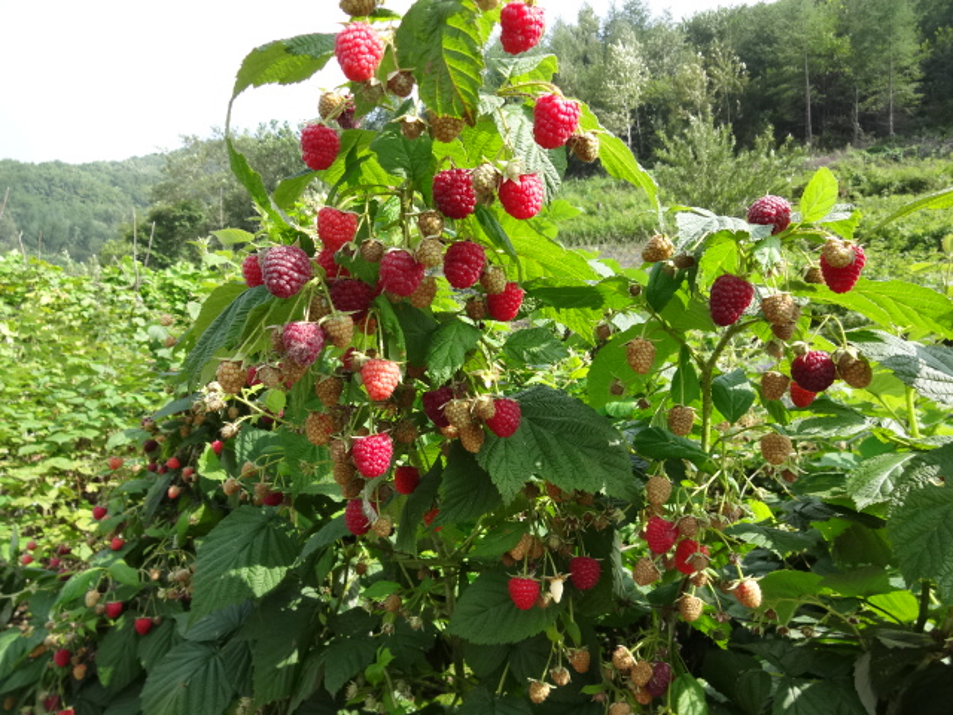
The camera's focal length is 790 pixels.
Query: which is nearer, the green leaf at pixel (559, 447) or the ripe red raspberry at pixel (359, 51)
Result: The ripe red raspberry.
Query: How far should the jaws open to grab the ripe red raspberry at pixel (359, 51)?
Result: 0.8 in.
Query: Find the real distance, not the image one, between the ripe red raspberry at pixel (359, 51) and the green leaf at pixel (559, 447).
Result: 7.6 in.
